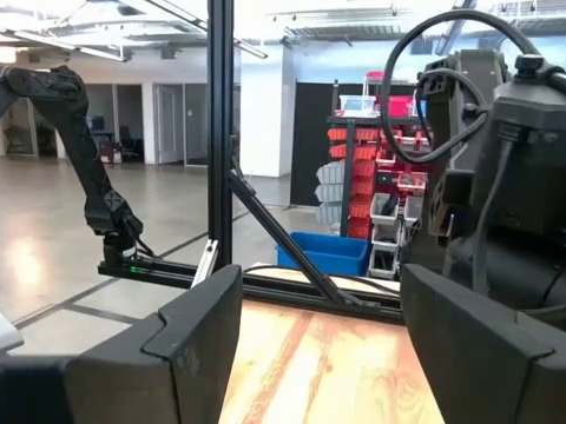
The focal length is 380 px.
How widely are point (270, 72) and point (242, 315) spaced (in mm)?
5018

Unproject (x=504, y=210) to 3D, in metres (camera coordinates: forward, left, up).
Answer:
(0.179, -0.105, 0.001)

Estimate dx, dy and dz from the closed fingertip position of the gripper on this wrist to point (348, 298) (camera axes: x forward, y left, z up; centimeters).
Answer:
(56.6, -10.6, -13.5)

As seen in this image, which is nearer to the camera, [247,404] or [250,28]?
[247,404]

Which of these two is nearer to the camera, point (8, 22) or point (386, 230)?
point (386, 230)

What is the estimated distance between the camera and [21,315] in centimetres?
214.6

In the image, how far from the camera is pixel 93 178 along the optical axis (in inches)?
26.46

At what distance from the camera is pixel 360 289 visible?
2.500ft

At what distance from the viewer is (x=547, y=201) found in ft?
0.558

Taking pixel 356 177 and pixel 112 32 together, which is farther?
pixel 112 32

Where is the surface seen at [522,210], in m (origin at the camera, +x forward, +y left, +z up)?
(0.175, -0.111, 0.001)

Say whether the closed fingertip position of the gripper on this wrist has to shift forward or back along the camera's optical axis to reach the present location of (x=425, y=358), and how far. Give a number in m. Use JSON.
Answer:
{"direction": "back", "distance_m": 0.018}

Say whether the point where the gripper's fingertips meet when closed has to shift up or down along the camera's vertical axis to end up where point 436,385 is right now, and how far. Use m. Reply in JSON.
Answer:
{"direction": "down", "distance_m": 0.020}

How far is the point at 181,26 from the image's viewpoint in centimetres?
500.8

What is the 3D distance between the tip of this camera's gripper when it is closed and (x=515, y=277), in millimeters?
137

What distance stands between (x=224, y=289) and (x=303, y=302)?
2.039ft

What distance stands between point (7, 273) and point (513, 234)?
127.99 inches

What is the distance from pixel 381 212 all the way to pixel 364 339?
1866 millimetres

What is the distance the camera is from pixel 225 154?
66.8 centimetres

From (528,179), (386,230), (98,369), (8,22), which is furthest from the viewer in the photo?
(8,22)

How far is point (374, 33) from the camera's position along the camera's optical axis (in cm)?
500.9

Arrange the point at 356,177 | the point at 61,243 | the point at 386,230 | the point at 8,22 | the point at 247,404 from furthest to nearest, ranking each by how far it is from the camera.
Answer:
the point at 8,22
the point at 61,243
the point at 356,177
the point at 386,230
the point at 247,404

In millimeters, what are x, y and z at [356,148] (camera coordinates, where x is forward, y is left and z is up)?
(2691, -520, 445)

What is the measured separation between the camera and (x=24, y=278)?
261.7 centimetres

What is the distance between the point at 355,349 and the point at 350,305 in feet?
0.344

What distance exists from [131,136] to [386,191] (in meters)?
4.105

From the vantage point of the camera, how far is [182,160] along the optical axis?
18.100 ft
